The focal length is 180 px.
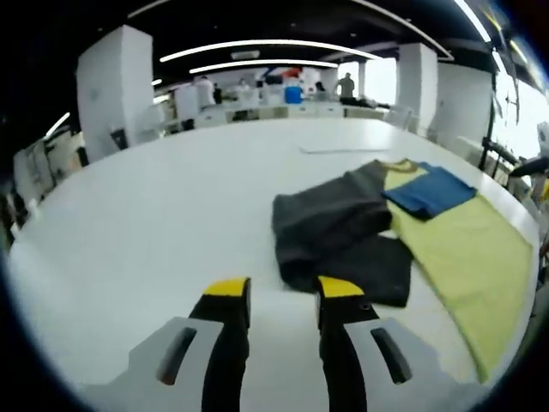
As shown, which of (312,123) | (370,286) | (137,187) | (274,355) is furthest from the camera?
(312,123)

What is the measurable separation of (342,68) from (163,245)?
24.494ft

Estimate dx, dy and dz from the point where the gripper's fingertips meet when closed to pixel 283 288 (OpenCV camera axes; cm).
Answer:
(0.5, 2.4, 2.0)

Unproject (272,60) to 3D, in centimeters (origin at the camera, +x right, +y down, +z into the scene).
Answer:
(-32.1, -512.1, 514.1)

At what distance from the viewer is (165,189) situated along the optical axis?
30.9 cm

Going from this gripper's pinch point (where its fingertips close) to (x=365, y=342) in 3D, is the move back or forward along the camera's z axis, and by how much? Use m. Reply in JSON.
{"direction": "back", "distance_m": 0.077}

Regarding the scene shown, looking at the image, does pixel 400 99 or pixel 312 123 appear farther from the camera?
pixel 400 99

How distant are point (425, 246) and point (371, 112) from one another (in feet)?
10.411

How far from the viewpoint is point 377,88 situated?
430.9 cm

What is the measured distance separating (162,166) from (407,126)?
2903 mm

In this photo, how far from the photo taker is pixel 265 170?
1.155 ft

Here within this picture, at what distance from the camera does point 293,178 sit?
31.4 centimetres

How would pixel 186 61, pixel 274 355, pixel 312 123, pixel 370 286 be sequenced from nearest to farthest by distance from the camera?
1. pixel 274 355
2. pixel 370 286
3. pixel 312 123
4. pixel 186 61

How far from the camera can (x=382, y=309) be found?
0.378 feet

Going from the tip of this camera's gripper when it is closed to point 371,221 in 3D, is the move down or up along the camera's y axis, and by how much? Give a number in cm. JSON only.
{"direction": "up", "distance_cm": 2.7}

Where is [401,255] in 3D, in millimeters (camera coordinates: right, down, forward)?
(129, 58, 159)

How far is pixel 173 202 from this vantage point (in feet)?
0.879

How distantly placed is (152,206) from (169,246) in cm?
12.6

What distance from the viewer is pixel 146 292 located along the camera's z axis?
0.129 metres

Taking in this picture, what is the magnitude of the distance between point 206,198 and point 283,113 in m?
2.417

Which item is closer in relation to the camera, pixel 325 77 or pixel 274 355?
pixel 274 355

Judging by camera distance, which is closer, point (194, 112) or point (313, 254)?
point (313, 254)

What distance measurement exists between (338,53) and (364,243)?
716.9cm

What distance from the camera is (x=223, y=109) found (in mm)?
2022

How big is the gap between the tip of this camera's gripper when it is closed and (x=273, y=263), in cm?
4.5

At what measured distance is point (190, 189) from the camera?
302mm

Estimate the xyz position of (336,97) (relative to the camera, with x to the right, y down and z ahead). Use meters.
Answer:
(1.373, -2.581, 3.826)
